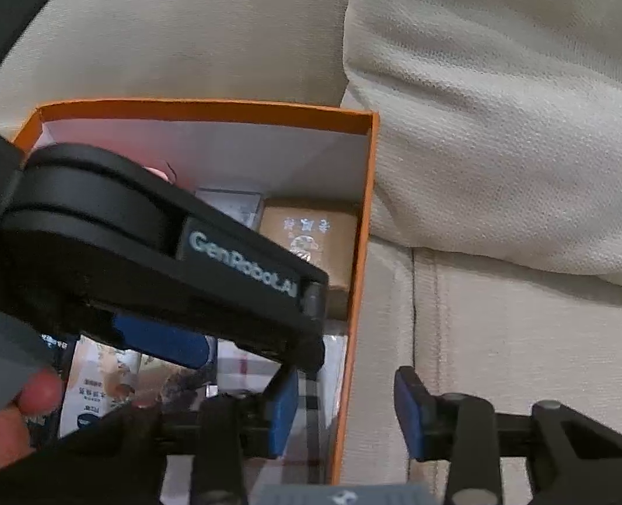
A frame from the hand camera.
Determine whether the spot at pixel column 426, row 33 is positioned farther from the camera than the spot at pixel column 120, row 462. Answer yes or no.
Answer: Yes
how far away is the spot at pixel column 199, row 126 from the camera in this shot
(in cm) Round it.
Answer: 22 centimetres
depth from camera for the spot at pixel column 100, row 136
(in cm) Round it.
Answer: 23 centimetres
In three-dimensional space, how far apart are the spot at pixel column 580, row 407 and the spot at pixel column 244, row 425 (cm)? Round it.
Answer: 23 centimetres
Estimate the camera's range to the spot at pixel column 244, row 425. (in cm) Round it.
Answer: 9 centimetres
